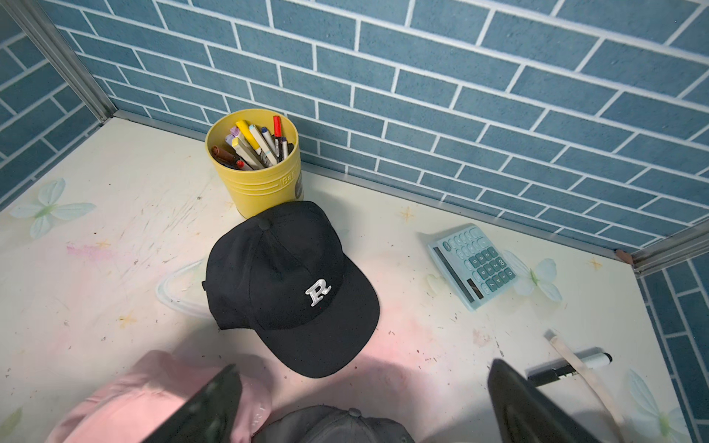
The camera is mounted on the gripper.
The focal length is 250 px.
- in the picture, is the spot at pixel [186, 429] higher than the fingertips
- no
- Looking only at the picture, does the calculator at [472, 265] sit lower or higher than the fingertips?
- higher
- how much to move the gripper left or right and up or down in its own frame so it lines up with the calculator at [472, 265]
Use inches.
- right 7.8 inches, then down 6.3 inches
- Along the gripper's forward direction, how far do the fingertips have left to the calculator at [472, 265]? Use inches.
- 12.1 inches
